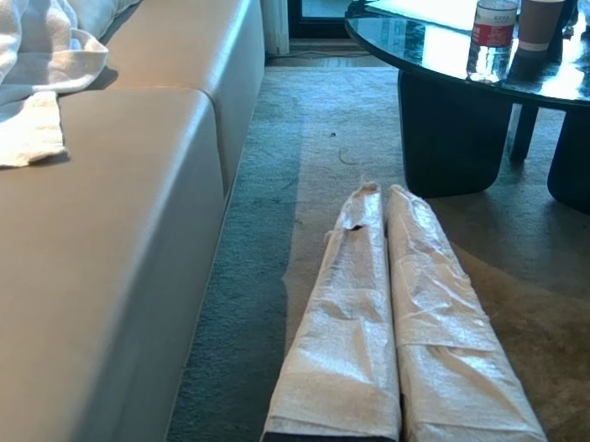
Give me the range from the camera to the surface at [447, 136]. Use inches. Roughly 50.6 inches
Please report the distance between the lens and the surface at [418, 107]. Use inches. Roughly 48.7 inches
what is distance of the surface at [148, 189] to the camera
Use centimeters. Roughly 67.1 centimeters
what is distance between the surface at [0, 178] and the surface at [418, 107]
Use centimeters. Roughly 87.7 centimeters
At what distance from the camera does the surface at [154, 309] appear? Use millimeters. Roughly 599 millimeters
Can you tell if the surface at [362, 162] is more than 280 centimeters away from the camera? No
